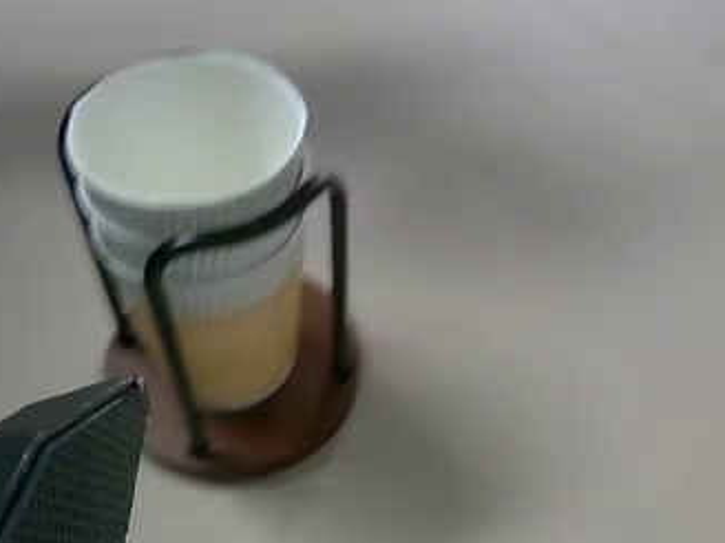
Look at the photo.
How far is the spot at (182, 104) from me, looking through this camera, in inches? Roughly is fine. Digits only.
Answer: 11
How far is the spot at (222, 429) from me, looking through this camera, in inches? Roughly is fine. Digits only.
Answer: 13
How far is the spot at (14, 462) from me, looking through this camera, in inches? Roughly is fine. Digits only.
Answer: 3
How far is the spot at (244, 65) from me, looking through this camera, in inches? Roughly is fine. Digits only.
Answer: 11
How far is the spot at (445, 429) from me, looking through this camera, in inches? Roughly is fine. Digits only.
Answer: 13
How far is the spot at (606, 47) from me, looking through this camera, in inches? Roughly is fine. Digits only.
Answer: 20
